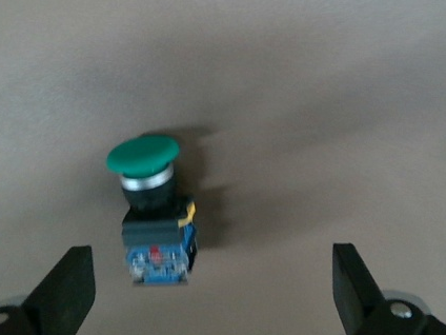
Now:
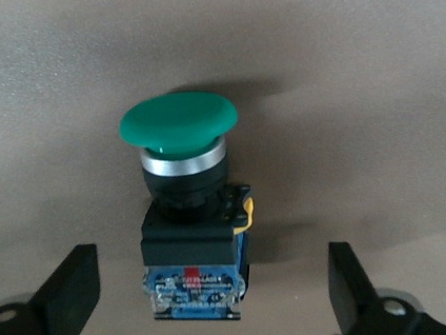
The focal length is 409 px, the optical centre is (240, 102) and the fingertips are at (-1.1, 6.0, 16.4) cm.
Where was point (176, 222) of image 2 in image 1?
[143, 219]
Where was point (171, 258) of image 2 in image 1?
[141, 242]
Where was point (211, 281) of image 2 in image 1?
[167, 257]
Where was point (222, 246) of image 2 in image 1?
[173, 233]
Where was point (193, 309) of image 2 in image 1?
[157, 277]
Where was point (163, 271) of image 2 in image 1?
[137, 250]
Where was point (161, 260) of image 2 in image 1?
[135, 243]
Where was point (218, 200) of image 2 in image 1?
[169, 204]
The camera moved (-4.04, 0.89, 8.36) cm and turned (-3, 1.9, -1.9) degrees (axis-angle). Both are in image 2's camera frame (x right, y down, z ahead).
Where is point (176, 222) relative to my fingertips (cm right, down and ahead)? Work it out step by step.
Same point in image 1: (143, 219)
Lens distortion: small
Corrected for the turn = (143, 219) rotated by (3, -1.9, 1.9) degrees = (126, 194)
Disparity in x = 126 - 176 = -50 px
Pixels from centre = 126 - 240 = -114 px
Depth = (focal length * move right - pixels from centre * move ahead) / disparity = (409 * (-4.04) - (-114) * 8.36) / (-50) = (-1652.36 - (-953.04)) / (-50) = -699.32 / (-50) = 14.0 cm
Right of the camera = (x - centre x) * depth / focal length = (176 - 240) * 14.0 / 409 = -2.2 cm
Down from the camera = (y - centre y) * depth / focal length = (222 - 102) * 14.0 / 409 = 4.1 cm
Offset = (right, down, depth) - fingertips = (-2.2, 4.1, 14.0) - (-1.1, 6.0, 16.4) = (-1.1, -1.9, -2.4) cm
Would the fingertips close on that exact spot? no
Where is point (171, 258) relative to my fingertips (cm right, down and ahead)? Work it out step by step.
Same point in image 1: (141, 242)
Lens distortion: small
Corrected for the turn = (141, 242) rotated by (3, -1.9, 1.9) degrees = (124, 216)
Disparity in x = 124 - 171 = -47 px
Pixels from centre = 124 - 240 = -116 px
Depth = (focal length * move right - pixels from centre * move ahead) / disparity = (409 * (-4.04) - (-116) * 8.36) / (-47) = (-1652.36 - (-969.76)) / (-47) = -682.6 / (-47) = 14.5 cm
Right of the camera = (x - centre x) * depth / focal length = (171 - 240) * 14.5 / 409 = -2.4 cm
Down from the camera = (y - centre y) * depth / focal length = (258 - 102) * 14.5 / 409 = 5.5 cm
Offset = (right, down, depth) - fingertips = (-2.4, 5.5, 14.5) - (-1.1, 6.0, 16.4) = (-1.3, -0.5, -1.9) cm
Would the fingertips close on that exact spot? yes
